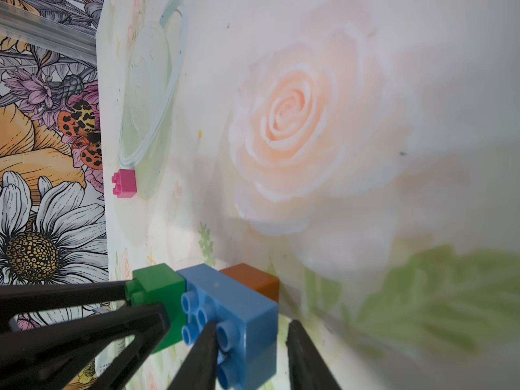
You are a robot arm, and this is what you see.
Would the centre of the photo get closer to the green brick @ (155, 286) if the green brick @ (155, 286) were nudged slightly rightward?
Answer: yes
To line the green brick @ (155, 286) up horizontally with the orange brick @ (250, 277) in the image, which way should it not slide, right or left?
Answer: left
